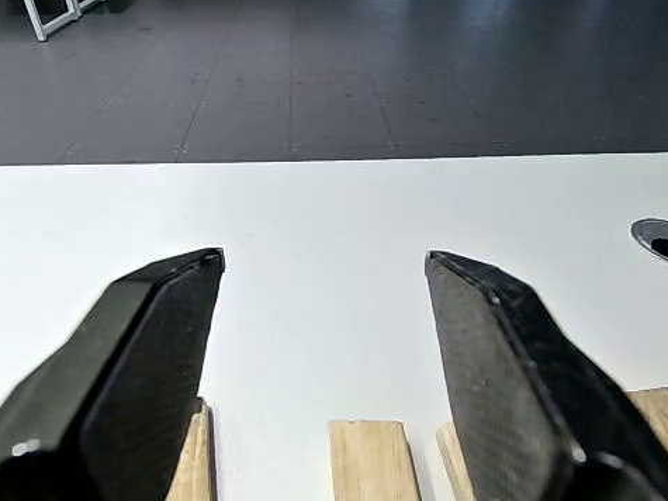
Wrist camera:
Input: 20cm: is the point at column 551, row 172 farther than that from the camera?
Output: Yes
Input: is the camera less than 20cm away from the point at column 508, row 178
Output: No
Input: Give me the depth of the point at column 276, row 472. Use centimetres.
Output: About 20.4cm
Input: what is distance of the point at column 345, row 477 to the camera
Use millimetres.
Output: About 184mm
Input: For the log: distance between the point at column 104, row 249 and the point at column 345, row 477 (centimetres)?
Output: About 23.7cm
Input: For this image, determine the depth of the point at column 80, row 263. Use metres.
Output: About 0.303m
